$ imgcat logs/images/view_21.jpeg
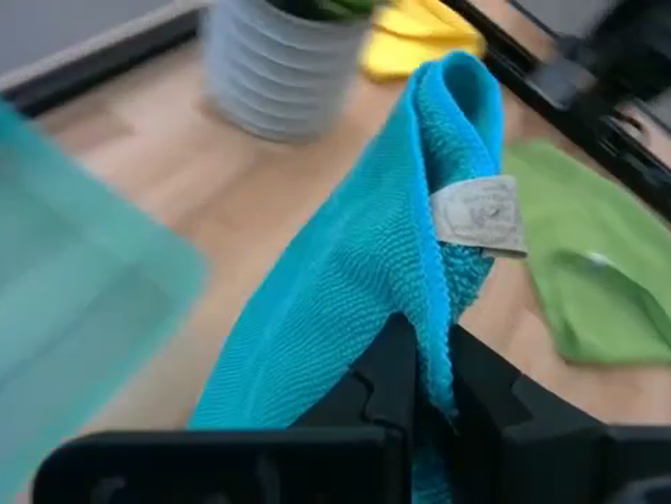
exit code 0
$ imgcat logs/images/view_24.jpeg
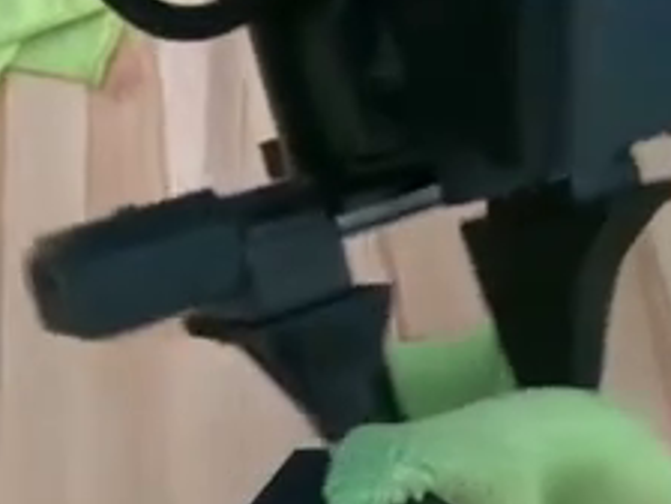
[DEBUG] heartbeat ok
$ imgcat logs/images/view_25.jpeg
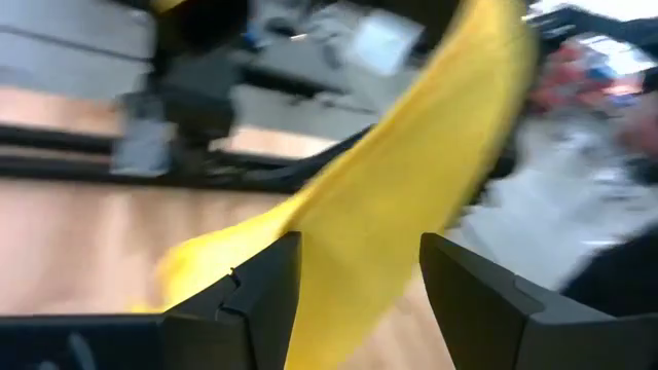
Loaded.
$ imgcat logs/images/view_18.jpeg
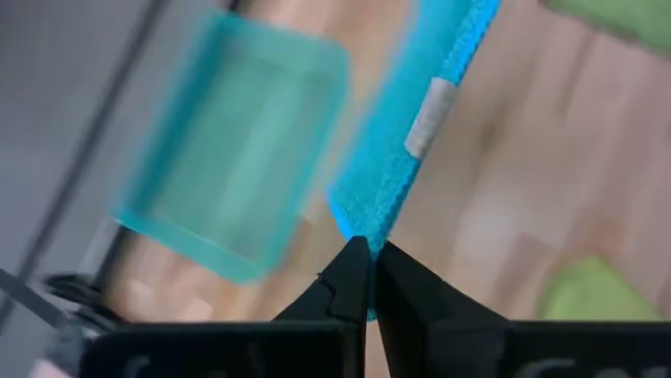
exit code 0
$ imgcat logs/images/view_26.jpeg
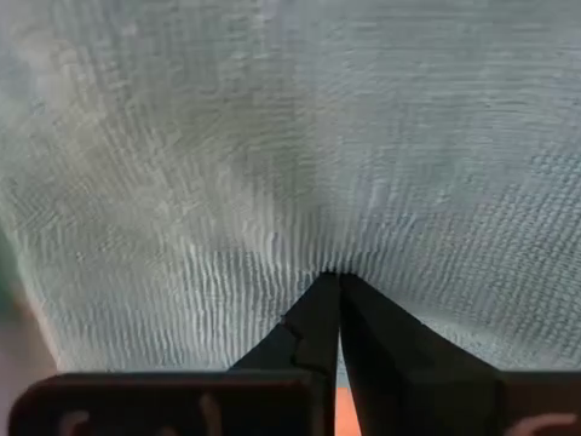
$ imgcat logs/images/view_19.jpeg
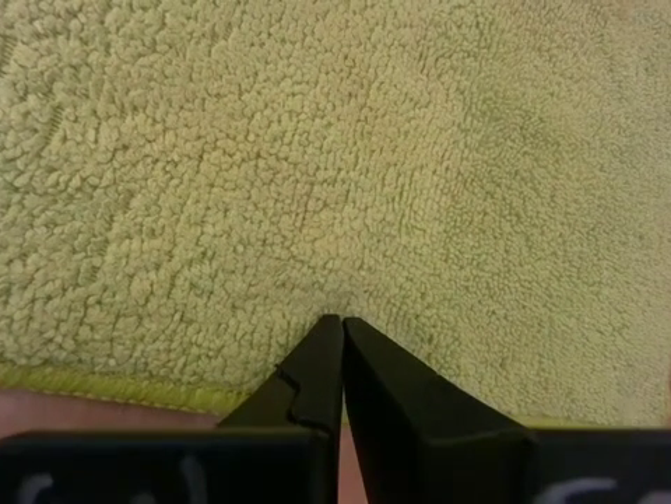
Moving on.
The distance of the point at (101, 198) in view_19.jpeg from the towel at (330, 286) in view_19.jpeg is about 5.0 cm.
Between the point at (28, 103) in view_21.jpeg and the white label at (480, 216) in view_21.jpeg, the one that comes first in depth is the white label at (480, 216) in view_21.jpeg.
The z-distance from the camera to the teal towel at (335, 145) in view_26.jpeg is 8.9 cm.
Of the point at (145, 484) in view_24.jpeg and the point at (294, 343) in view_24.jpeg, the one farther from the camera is the point at (145, 484) in view_24.jpeg.
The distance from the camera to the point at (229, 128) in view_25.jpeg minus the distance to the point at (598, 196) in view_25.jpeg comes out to -275.0 cm.
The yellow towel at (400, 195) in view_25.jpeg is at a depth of 11.8 cm.
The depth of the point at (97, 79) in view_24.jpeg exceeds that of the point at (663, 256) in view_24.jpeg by 7.3 cm.
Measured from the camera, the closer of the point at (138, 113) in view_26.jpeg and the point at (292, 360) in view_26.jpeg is the point at (292, 360) in view_26.jpeg.
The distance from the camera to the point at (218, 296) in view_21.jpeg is 33.6 cm.
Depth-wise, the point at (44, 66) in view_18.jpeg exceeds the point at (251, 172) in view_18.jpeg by 122.3 cm.
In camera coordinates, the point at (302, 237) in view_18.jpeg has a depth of 37.9 cm.
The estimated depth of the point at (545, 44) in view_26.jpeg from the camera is 7.4 cm.
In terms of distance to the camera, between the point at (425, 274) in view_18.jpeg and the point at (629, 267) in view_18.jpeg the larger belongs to the point at (629, 267) in view_18.jpeg.
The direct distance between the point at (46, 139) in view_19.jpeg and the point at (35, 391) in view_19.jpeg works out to 4.1 cm.
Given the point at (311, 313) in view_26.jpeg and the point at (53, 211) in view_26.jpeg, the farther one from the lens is the point at (53, 211) in view_26.jpeg.
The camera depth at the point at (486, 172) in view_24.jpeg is 19.8 cm.
